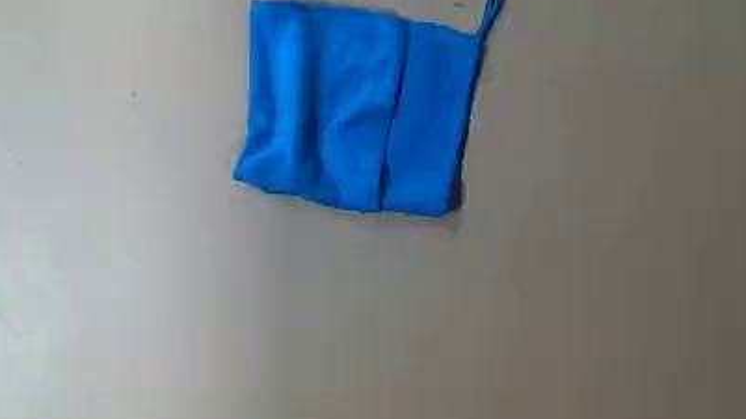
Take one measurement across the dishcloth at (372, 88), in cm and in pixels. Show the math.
True size ≈ 17.4 cm
Edge pixels: (247, 76), (473, 98)
Apparent size = √((473 − 247)² + (98 − 76)²) = 227 px
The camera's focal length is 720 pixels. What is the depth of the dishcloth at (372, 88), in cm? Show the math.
Depth = focal length × true size ÷ apparent size = 720 × 17.4 ÷ 227 = 55.2 cm
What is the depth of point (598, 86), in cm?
55.1
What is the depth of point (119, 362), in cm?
60.1
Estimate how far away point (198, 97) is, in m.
0.562
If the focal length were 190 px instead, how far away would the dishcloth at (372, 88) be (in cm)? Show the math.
Depth = focal length × true size ÷ apparent size = 190 × 17.4 ÷ 227 = 14.6 cm
